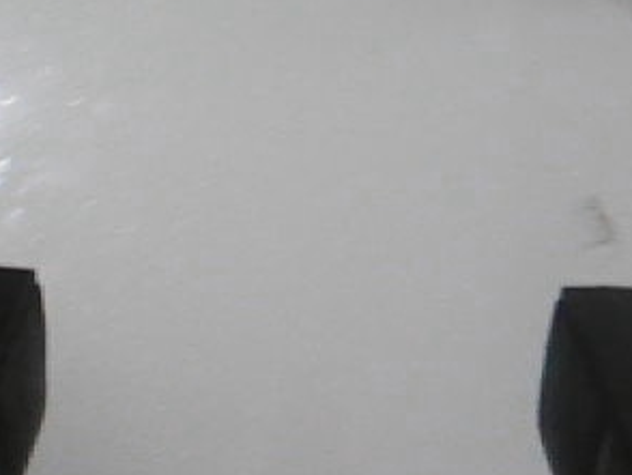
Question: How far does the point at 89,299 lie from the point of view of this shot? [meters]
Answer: 0.342 meters

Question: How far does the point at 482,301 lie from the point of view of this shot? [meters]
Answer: 0.343 meters

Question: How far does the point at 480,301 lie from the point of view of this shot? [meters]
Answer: 0.343 meters

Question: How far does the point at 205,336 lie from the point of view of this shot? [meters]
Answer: 0.339 meters

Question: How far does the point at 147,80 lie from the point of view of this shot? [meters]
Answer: 0.368 meters

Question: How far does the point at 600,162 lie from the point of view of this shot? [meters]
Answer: 0.360 meters

